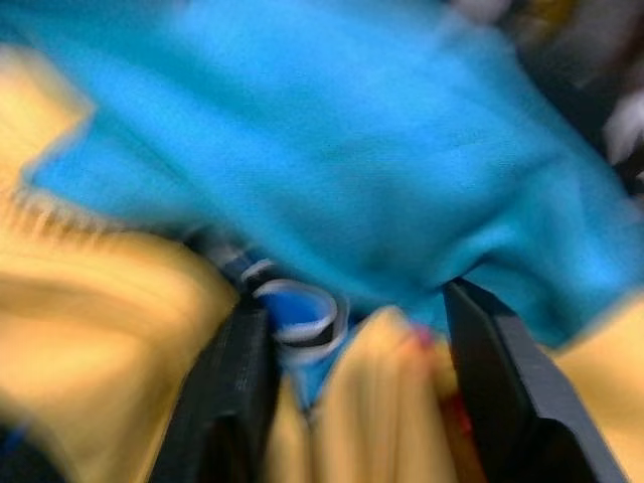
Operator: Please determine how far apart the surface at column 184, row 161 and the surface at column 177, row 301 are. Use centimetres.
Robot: Straight line: 2.9 centimeters.
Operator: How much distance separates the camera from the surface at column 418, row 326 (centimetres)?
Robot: It's 10.1 centimeters away.
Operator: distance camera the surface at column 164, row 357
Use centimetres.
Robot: The camera is 8.2 centimeters from the surface at column 164, row 357.
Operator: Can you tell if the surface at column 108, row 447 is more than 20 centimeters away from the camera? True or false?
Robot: false
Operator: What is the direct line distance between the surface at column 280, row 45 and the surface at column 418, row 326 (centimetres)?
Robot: Close to 7.2 centimeters.
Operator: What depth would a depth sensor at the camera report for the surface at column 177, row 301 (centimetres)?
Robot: Roughly 8.6 centimeters.
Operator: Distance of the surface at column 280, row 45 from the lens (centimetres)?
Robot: 8.6 centimeters from the camera.
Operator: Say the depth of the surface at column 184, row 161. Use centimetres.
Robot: I'd estimate 8.3 centimeters.
